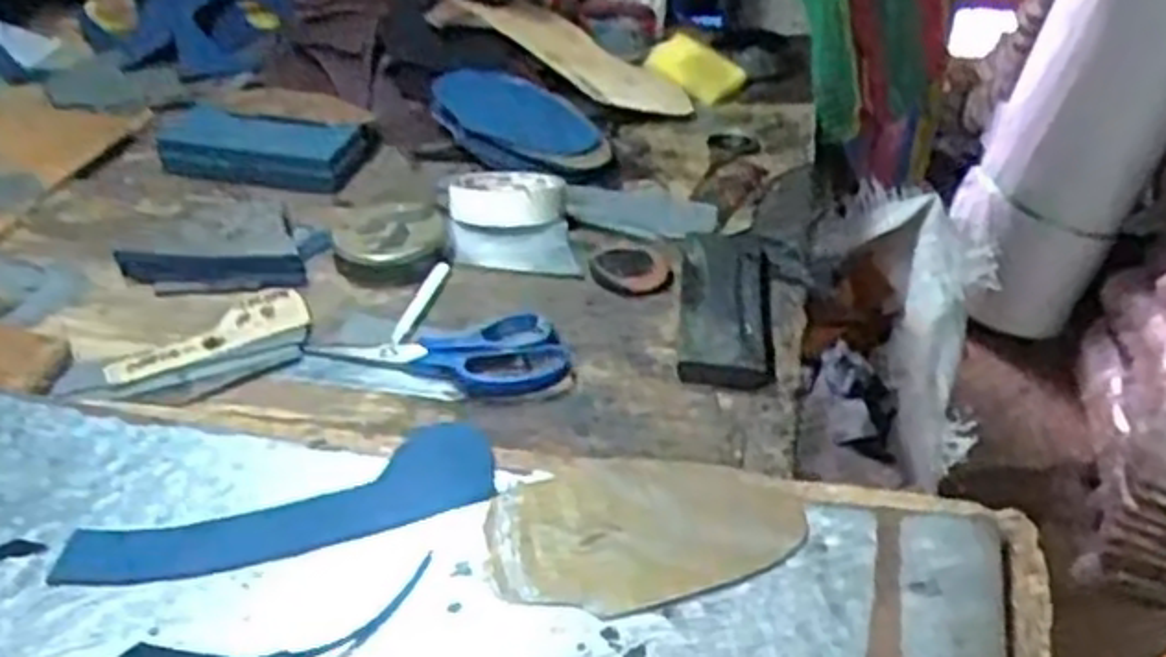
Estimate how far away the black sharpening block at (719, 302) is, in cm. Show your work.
Edge pixels: (725, 235), (725, 388)
Physical span ≈ 9.8 cm
Apparent span = 388 − 235 = 153 px
Focal length ≈ 1120 px
Depth = focal length × physical span / apparent span = 1120 × 9.8 / 153 = 71.7 cm
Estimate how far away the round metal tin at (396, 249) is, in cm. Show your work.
Edge pixels: (331, 244), (447, 244)
Physical span ≈ 7.9 cm
Apparent span = 447 − 331 = 116 px
Depth = focal length × physical span / apparent span = 1120 × 7.9 / 116 = 76.3 cm
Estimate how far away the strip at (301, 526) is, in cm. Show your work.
Edge pixels: (47, 582), (491, 450)
Physical span ≈ 22.1 cm
Apparent span = √((491 − 47)² + (582 − 450)²) = 463 px
Depth = focal length × physical span / apparent span = 1120 × 22.1 / 463 = 53.5 cm
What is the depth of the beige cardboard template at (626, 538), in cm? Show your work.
Edge pixels: (485, 534), (807, 534)
Physical span ≈ 14.8 cm
Apparent span = 807 − 485 = 322 px
Depth = focal length × physical span / apparent span = 1120 × 14.8 / 322 = 51.5 cm
